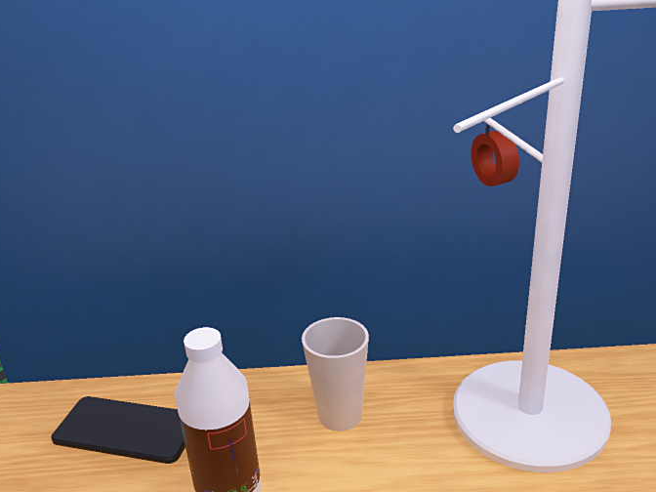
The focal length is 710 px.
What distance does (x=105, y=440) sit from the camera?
2.373 feet

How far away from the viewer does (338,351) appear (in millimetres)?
740

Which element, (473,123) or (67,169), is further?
(67,169)

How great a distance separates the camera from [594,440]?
68.2 centimetres

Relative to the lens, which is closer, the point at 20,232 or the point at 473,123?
the point at 473,123

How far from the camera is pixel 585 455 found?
0.669m

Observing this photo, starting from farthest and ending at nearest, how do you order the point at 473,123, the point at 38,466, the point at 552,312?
the point at 38,466 → the point at 552,312 → the point at 473,123

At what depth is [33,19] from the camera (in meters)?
0.795

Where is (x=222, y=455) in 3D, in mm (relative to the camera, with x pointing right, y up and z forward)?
(-90, -179, 608)

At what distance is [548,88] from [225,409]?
35.6 cm

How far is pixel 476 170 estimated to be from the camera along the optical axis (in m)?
0.713

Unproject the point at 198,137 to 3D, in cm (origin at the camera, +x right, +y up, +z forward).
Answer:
(-15.8, 13.3, 87.1)

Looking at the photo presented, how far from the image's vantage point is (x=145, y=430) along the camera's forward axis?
2.404 feet

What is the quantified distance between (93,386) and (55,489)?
15.0 cm

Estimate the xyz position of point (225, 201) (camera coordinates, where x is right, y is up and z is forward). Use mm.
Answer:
(-131, 57, 915)

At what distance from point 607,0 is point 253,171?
484 mm

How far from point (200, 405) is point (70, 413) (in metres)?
0.252

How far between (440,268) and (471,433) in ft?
1.036

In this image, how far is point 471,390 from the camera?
2.466ft

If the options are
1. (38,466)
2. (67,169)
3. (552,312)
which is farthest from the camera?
(67,169)

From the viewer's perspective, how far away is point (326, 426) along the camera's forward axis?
2.402 ft

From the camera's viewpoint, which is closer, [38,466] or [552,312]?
[552,312]

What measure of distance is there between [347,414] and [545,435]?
19.2 centimetres
